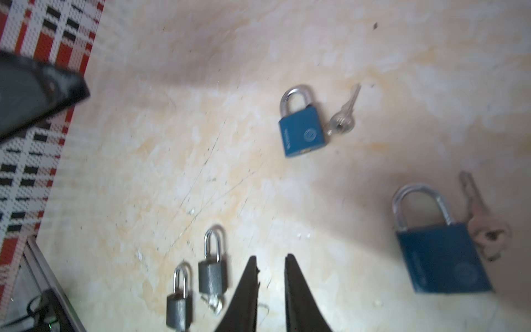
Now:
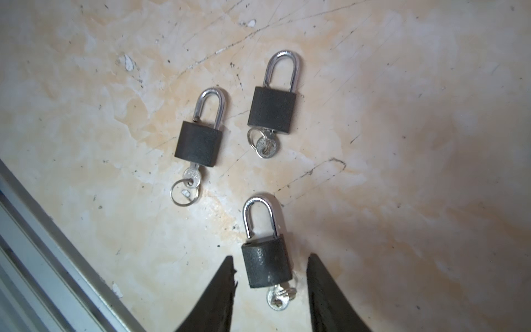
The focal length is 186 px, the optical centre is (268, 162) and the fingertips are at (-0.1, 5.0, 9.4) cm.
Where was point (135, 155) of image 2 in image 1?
[150, 323]
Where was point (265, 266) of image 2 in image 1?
out of view
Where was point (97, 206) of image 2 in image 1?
out of view
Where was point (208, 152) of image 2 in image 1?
[182, 319]
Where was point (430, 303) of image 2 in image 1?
out of view
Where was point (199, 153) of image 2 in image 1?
[178, 321]
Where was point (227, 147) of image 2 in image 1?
[196, 306]
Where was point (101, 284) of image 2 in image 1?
out of view
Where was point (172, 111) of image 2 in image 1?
[164, 285]
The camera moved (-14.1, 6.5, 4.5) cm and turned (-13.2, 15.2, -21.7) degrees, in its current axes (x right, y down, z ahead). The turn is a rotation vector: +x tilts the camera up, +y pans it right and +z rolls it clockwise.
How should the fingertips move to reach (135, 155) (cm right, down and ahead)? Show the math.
Same point in image 1: (150, 323)
Lens distortion: small
Without the rotation = (150, 323) rotated by (13.2, -15.2, 21.7) degrees = (37, 224)
Parallax in x = 37 - 135 = -98 px
Pixels from centre = 37 - 268 = -231 px
Depth = (focal length · move right - pixels from centre · move ahead) / parallax = (186 · (-14.1) - (-231) · 4.5) / (-98) = (-2622.6 - (-1039.5)) / (-98) = -1583.1 / (-98) = 16.2 cm
Right of the camera = (x - centre x) · depth / focal length = (135 - 268) · 16.2 / 186 = -11.6 cm
Down from the camera = (y - centre y) · depth / focal length = (155 - 162) · 16.2 / 186 = -0.6 cm
Offset = (right, down, depth) - fingertips = (-11.6, -0.6, 16.2) - (-0.1, 5.0, 9.4) = (-11.5, -5.6, 6.8) cm
Between the fingers? no
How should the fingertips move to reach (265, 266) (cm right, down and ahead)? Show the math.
Same point in image 1: out of view, so can't triangulate
Depth ≈ 12.9 cm
Right of the camera ≈ -0.2 cm
Down from the camera ≈ 6.8 cm
Offset = (right, down, depth) - fingertips = (-0.2, 6.8, 12.9) - (-0.1, 5.0, 9.4) = (-0.1, 1.8, 3.5) cm
Between the fingers? no
